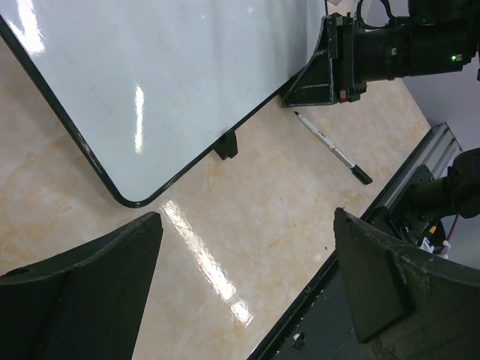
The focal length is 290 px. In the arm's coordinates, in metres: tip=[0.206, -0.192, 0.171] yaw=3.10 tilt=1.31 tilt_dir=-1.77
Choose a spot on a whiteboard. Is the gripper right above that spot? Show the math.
Whiteboard: pixel (145, 80)
Where the gripper would land: (162, 257)
Offset right in the image ≈ -0.050 m
Offset up in the image ≈ 0.128 m
Image right, in the arm's axes = (cos(yaw), sin(yaw)) = (cos(3.10), sin(3.10)) = (-0.999, 0.042)
Image up, in the arm's axes = (-sin(yaw), cos(yaw)) = (-0.042, -0.999)
Move = offset right * image right + offset up * image up = -0.050 * (-0.999, 0.042) + 0.128 * (-0.042, -0.999) = (0.045, -0.130) m
Target = tip + move = (0.206, -0.192) + (0.045, -0.130) = (0.251, -0.322) m
Distance to move = sqrt(0.045^2 + (-0.130)^2) = 0.138 m
Lined up (within 0.02 m)? 0.138 >= 0.02, so no
